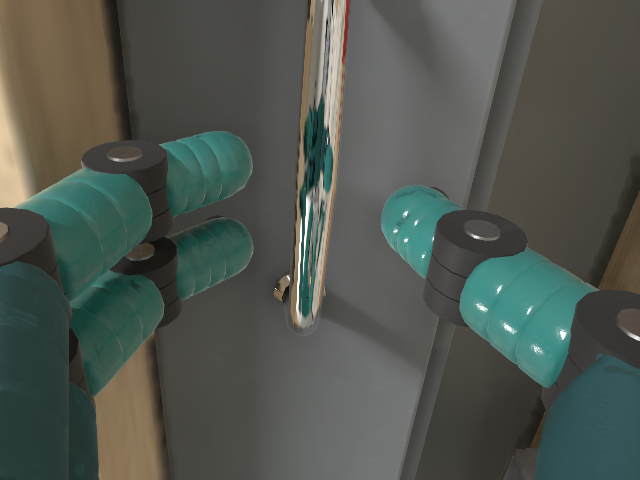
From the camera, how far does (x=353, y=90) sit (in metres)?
0.164

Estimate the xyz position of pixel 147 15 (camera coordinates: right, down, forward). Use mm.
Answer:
(-50, -66, 150)

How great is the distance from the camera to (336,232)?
7.51 inches

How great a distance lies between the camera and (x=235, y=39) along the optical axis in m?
0.155

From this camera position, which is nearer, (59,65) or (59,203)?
(59,203)

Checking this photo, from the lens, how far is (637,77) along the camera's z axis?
783 mm

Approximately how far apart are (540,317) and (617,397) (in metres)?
0.021

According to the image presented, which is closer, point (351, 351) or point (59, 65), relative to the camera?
point (59, 65)

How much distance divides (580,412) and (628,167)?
3.074 feet

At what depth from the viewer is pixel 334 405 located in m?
0.238

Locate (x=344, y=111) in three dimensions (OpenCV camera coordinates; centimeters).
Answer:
(0.8, -4.2, 16.8)

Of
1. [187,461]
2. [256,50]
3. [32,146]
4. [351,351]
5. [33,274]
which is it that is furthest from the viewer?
[187,461]

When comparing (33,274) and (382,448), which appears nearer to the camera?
(33,274)

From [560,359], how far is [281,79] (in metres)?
0.116

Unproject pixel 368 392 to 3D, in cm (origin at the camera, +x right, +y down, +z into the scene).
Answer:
(2.2, 7.0, 23.4)

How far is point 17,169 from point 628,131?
36.33 inches

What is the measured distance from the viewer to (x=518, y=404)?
1143 mm

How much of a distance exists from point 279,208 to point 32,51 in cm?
9.2

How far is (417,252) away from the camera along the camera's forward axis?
11.2cm

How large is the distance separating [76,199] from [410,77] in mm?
114

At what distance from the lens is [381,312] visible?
0.211 meters

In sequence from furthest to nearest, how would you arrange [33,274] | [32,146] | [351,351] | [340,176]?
[351,351], [340,176], [32,146], [33,274]

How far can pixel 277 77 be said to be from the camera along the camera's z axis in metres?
0.161
